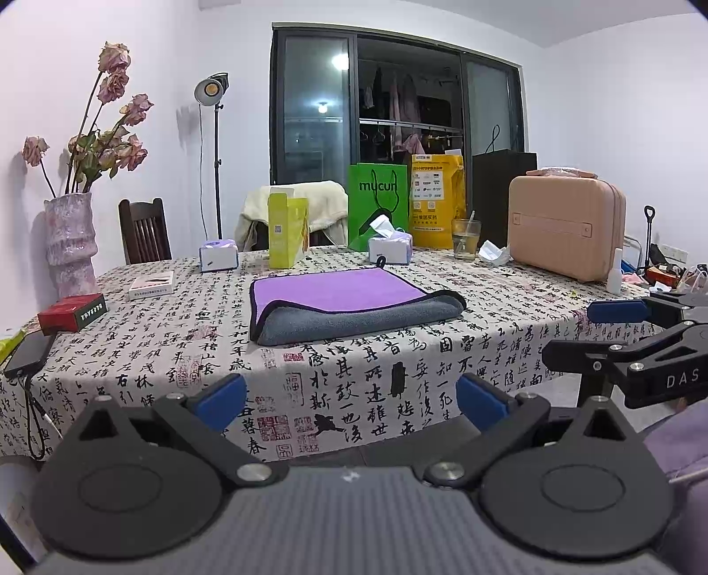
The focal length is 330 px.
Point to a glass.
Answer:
[465, 239]

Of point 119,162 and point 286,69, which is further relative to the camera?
point 286,69

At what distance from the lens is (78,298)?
0.46 metres

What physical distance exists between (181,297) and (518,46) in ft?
12.12

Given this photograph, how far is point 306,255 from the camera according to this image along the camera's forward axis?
97.0 cm

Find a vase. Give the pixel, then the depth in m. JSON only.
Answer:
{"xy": [71, 239], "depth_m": 0.508}

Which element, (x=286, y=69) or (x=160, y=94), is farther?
(x=286, y=69)

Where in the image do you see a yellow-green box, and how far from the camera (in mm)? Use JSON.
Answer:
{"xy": [288, 230], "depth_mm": 765}

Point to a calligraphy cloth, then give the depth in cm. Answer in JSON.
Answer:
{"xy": [398, 354], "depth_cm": 37.2}

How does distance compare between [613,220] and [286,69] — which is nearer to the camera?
[613,220]

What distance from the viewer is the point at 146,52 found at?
95.8 centimetres

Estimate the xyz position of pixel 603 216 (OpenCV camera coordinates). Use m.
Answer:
(0.536, -0.168, 0.542)

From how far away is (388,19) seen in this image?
2.04 metres

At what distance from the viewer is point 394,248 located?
80.4cm

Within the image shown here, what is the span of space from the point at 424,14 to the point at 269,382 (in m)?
3.18

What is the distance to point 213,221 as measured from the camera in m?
2.00

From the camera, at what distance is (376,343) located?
0.39 metres

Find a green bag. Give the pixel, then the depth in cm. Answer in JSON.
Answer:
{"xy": [376, 204], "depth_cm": 98.3}

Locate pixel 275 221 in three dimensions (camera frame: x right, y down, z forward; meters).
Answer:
(-0.182, -0.174, 0.762)

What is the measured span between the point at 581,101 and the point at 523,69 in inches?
28.69

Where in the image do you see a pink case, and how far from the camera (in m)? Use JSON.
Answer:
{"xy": [567, 226], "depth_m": 0.627}

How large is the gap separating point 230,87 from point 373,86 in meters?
1.98

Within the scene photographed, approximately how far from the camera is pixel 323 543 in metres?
0.04
